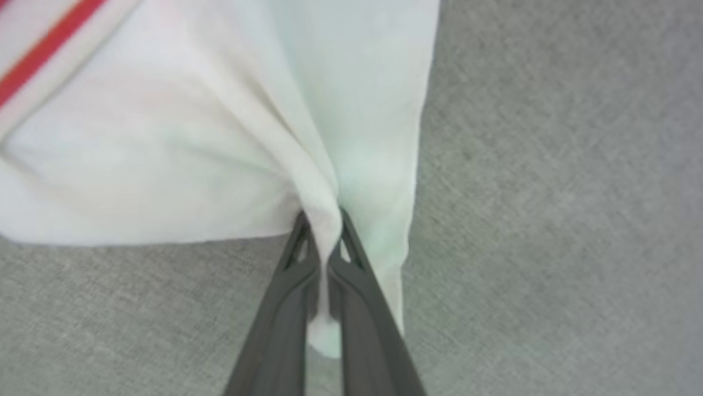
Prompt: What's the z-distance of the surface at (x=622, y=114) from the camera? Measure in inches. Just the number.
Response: 4.4

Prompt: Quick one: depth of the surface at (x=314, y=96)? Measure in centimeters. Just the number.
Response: 8.9

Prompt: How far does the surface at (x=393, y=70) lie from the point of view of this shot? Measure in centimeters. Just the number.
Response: 9.1

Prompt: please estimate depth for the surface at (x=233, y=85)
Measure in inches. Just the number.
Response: 3.2

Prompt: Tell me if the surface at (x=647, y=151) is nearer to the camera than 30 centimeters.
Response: yes

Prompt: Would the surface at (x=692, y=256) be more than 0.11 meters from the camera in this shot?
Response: yes

